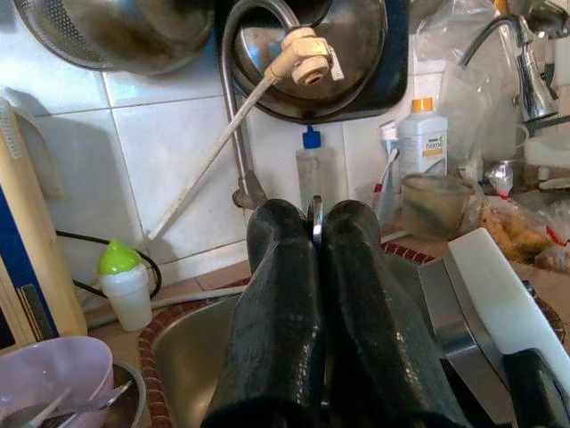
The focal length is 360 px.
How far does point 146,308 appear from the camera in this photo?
0.461 meters

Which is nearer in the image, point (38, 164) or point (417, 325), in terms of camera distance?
point (417, 325)

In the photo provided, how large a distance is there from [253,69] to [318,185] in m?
0.209

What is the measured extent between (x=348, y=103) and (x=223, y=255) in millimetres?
330

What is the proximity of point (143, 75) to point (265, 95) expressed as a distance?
17.6 centimetres

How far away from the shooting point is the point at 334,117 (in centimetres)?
61.9

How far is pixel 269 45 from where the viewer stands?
1.699ft

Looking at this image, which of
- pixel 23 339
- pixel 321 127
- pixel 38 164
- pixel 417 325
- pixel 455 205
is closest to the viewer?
pixel 417 325

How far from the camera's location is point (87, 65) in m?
0.453

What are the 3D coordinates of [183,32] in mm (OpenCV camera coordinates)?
(-123, -216, 426)

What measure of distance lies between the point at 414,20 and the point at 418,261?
466 mm

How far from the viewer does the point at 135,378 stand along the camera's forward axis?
32.0 cm

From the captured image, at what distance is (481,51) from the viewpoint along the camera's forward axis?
678 mm

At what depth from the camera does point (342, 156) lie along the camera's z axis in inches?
27.21

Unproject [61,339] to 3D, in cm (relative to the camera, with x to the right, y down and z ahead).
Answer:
(-21.3, 11.8, 33.7)

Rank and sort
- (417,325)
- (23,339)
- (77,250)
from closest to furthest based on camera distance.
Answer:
(417,325)
(23,339)
(77,250)

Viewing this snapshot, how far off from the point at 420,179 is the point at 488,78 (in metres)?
0.236

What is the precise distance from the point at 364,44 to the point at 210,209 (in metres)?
0.351

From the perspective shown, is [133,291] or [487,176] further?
[487,176]

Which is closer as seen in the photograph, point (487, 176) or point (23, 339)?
point (23, 339)

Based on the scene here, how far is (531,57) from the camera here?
23.68 inches

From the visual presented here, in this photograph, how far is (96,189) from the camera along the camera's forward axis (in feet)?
1.625

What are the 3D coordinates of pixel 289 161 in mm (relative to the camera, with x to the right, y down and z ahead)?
(6, -92, 637)
